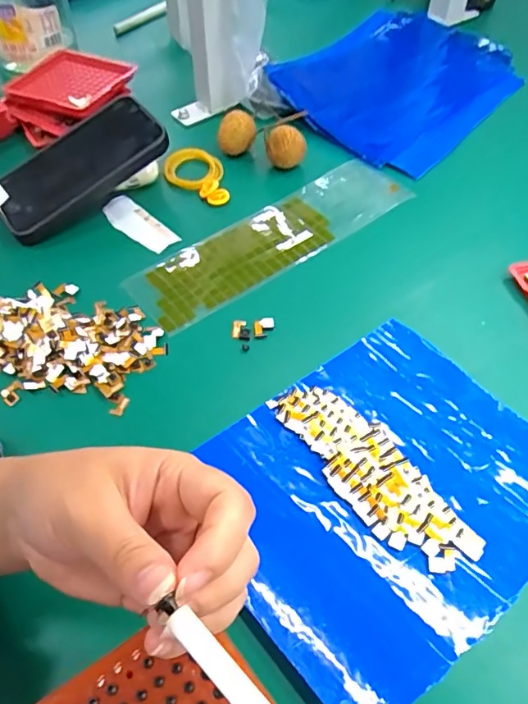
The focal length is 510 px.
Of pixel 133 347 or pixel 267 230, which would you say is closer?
pixel 133 347

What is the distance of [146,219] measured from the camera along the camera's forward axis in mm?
476

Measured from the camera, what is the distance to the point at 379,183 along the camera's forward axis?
1.722 feet

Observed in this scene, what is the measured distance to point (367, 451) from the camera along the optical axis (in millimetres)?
334

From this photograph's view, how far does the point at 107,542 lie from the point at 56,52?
0.604m

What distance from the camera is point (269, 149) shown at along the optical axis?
1.737 feet

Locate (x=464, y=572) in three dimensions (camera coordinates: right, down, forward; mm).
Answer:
(117, 130, 284)

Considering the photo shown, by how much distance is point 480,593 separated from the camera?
276 mm

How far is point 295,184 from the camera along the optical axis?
0.528 meters

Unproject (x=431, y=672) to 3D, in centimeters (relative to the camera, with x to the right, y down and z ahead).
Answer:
(9.1, 17.3, 25.0)

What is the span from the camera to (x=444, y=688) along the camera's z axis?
0.246 meters

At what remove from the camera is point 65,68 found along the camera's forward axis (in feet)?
1.955

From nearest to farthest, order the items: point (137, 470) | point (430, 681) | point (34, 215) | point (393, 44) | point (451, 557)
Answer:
point (137, 470) < point (430, 681) < point (451, 557) < point (34, 215) < point (393, 44)

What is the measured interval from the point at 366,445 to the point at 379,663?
135 mm

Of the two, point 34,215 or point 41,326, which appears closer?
point 41,326

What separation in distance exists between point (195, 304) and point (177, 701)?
29.7cm

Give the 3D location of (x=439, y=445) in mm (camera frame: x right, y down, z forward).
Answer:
(118, 66, 343)

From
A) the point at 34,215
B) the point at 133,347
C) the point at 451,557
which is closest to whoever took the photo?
the point at 451,557

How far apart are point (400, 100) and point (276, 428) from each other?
16.84 inches

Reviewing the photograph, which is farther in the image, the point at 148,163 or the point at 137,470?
the point at 148,163

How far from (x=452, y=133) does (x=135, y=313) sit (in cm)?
38.8

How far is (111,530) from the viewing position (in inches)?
6.39

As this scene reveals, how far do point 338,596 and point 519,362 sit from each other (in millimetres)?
232
